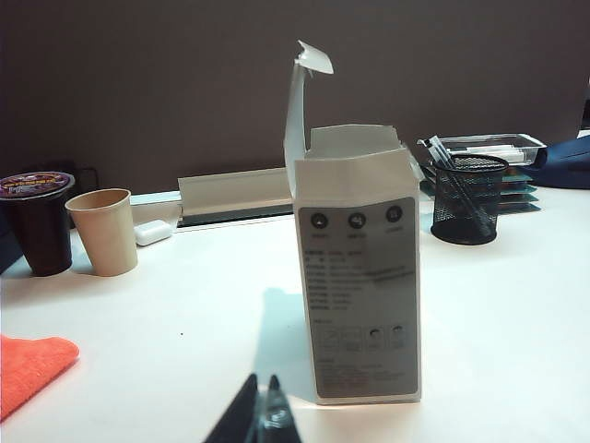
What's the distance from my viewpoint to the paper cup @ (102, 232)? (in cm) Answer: 50.5 centimeters
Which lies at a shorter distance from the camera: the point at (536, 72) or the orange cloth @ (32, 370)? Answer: the orange cloth @ (32, 370)
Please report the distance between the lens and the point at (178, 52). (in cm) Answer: 68.0 centimeters
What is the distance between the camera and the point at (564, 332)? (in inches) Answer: 14.7 inches
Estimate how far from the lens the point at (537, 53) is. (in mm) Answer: 762 millimeters
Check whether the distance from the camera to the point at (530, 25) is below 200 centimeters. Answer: yes
